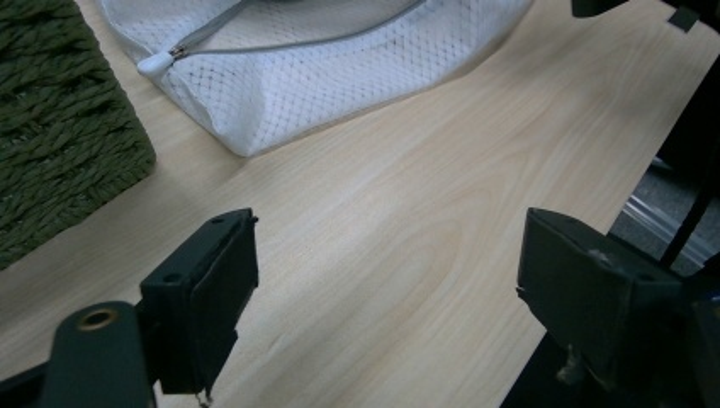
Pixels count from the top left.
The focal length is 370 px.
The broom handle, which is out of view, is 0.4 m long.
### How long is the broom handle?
0.4 m long

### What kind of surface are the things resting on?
They are resting on a light tabletop with a wood grain.

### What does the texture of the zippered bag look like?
It has a mesh texture with a grid of small holes.

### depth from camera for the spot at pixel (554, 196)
Around 0.218 m

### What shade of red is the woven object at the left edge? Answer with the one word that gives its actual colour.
Green

